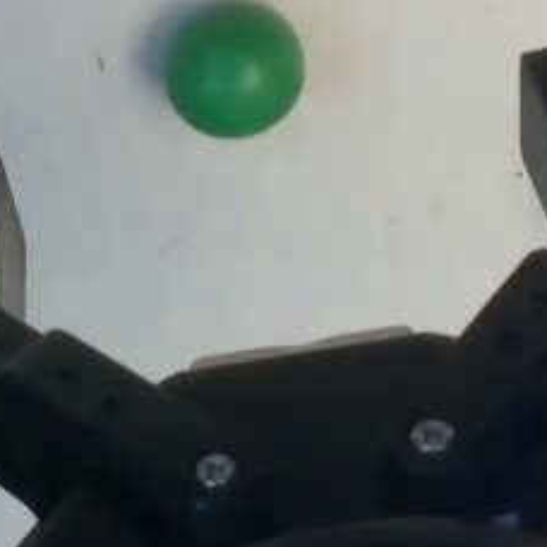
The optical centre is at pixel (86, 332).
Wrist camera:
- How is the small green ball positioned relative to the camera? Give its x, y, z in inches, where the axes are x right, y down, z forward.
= [1.7, -3.2, 17.5]
